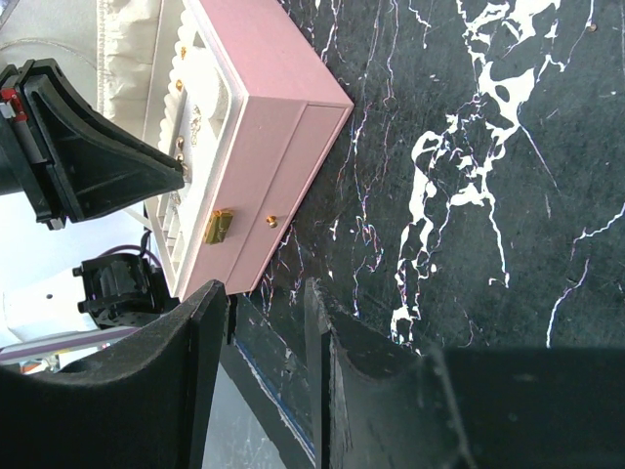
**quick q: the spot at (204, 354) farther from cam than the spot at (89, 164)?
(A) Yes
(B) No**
B

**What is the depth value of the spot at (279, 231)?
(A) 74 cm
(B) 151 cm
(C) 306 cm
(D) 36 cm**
D

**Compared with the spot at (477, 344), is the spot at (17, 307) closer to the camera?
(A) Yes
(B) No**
B

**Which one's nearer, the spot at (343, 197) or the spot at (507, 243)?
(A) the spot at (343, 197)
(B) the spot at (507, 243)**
B

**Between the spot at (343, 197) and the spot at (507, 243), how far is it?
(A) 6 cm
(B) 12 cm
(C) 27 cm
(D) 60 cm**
B

